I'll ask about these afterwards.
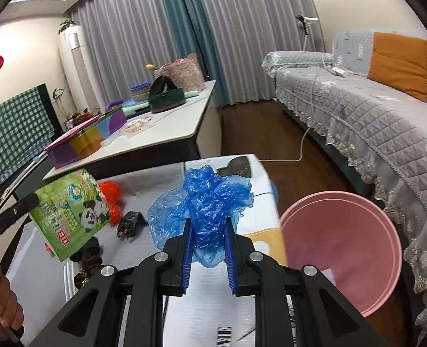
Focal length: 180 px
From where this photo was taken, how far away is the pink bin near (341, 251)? about 31.9 centimetres
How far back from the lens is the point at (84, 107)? about 156.0 centimetres
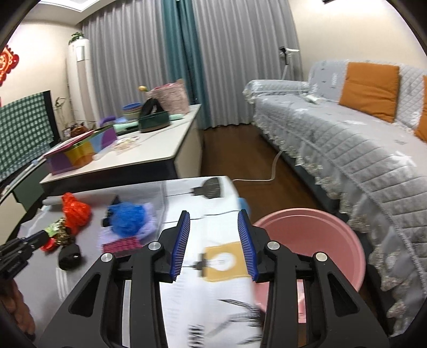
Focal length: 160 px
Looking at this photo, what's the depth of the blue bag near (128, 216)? about 23.6 centimetres
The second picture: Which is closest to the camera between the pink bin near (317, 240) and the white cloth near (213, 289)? the white cloth
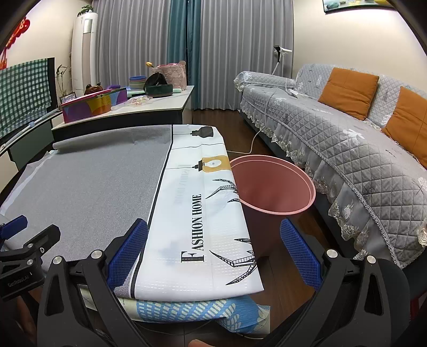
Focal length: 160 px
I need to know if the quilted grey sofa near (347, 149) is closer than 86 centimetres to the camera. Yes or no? yes
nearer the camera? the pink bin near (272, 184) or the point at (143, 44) the pink bin near (272, 184)
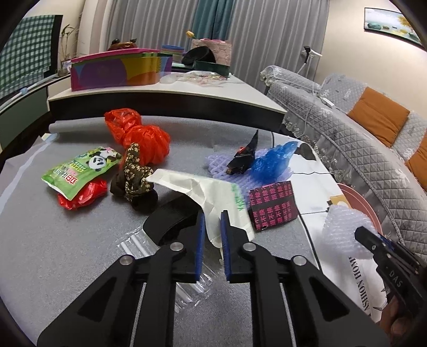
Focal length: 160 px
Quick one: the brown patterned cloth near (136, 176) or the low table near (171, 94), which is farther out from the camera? the low table
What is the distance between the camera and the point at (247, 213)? about 17.5 centimetres
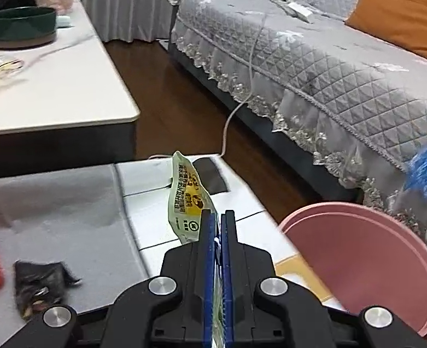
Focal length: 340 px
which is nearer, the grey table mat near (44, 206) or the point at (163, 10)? the grey table mat near (44, 206)
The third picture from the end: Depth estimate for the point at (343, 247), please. about 39.6 centimetres
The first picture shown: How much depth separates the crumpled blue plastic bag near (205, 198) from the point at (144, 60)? about 162.9 centimetres
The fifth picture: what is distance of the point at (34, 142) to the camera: about 30.5 centimetres
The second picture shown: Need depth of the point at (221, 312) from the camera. about 14.1 centimetres
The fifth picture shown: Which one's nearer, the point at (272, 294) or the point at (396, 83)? the point at (272, 294)
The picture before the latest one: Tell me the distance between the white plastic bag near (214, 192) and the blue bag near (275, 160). about 10.5 centimetres
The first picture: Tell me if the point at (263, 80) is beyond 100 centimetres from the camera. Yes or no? yes
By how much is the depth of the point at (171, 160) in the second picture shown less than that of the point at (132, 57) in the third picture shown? 130.5 centimetres
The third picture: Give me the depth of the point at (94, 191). about 28.0 centimetres
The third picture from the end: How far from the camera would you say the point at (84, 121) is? about 43.2 centimetres
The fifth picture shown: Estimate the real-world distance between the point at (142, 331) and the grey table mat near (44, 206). about 29.5 centimetres
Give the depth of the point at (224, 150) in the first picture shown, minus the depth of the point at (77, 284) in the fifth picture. 86.2 centimetres
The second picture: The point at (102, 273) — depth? about 5.1 centimetres
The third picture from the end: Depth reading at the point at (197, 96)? about 209.7 centimetres
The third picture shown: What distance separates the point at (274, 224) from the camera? about 32.5 centimetres
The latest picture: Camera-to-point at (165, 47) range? about 204.2 centimetres
